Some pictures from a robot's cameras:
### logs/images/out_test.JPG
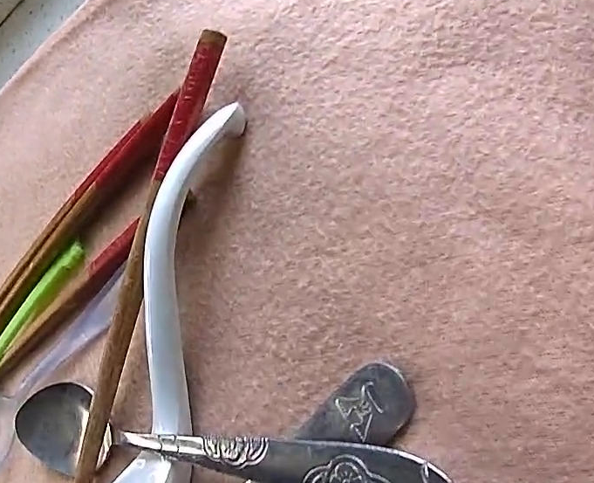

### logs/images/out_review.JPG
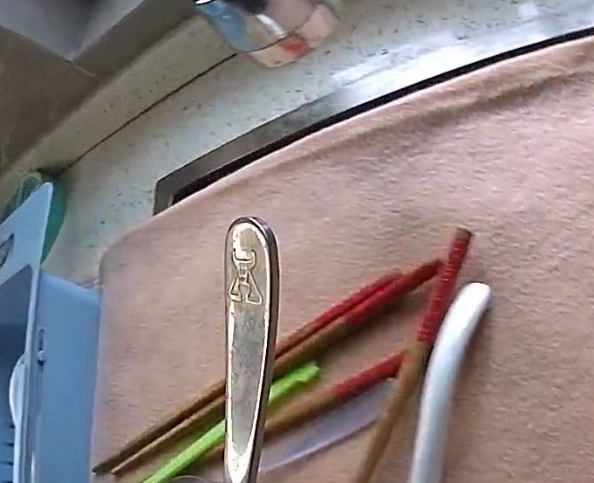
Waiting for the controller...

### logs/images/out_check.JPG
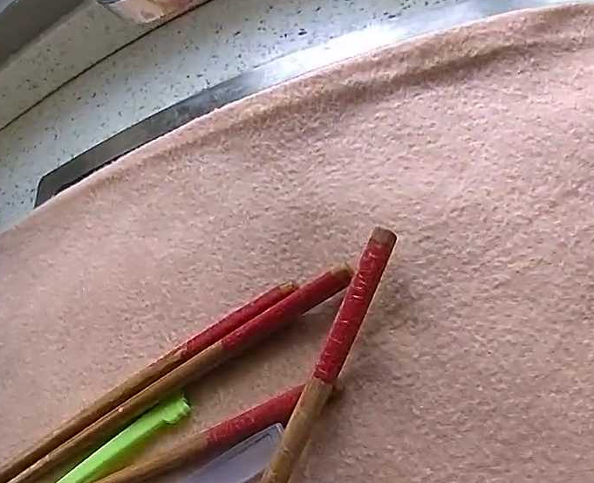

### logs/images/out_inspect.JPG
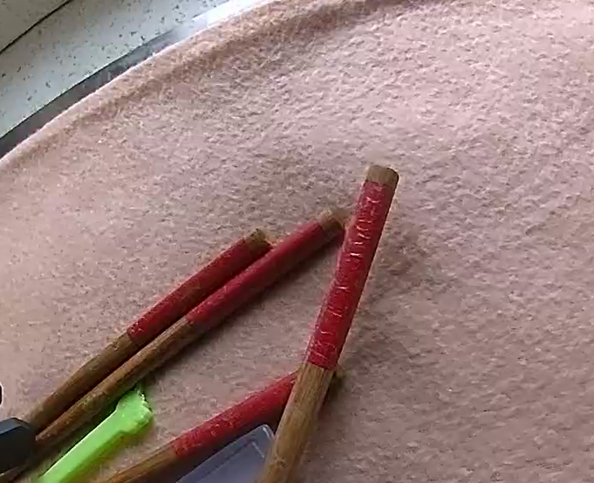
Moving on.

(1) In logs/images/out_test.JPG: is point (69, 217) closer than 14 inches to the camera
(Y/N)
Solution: Y
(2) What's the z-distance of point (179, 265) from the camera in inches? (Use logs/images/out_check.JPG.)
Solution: about 8.0 inches
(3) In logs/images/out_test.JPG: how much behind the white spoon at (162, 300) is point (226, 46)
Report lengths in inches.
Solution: about 1.0 inches
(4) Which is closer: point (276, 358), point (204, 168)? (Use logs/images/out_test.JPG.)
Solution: point (276, 358)
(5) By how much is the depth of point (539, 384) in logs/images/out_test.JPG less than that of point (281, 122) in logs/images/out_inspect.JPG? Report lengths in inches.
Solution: 2.4 inches
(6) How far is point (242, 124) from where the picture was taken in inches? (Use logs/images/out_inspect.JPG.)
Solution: about 6.2 inches
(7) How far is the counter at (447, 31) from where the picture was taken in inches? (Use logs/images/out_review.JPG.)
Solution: about 12.3 inches
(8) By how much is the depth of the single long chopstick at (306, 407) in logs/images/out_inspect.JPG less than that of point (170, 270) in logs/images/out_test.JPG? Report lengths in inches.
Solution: 1.0 inches
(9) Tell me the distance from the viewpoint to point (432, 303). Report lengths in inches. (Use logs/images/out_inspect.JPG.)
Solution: about 4.6 inches
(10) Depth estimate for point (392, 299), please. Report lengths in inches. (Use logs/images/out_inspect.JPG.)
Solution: about 4.8 inches
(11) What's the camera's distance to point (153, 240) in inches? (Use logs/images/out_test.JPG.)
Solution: about 5.3 inches
